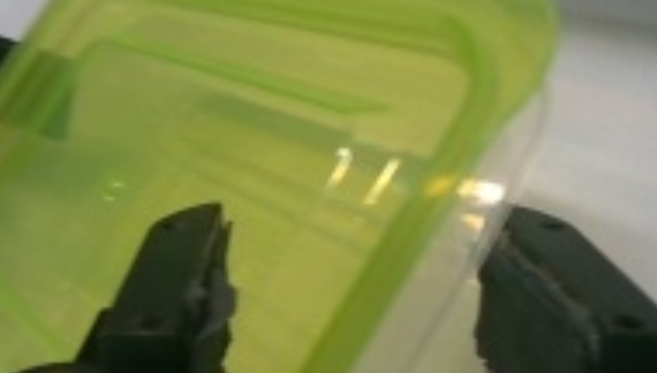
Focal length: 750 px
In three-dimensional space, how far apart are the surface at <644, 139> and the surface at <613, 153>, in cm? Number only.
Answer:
0.6
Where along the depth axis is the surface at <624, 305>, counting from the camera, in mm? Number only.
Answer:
76
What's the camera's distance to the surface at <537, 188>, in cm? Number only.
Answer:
15.3
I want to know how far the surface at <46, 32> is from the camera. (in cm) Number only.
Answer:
20.0
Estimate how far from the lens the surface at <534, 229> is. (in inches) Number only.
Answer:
3.8
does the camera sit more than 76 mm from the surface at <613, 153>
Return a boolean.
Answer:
True
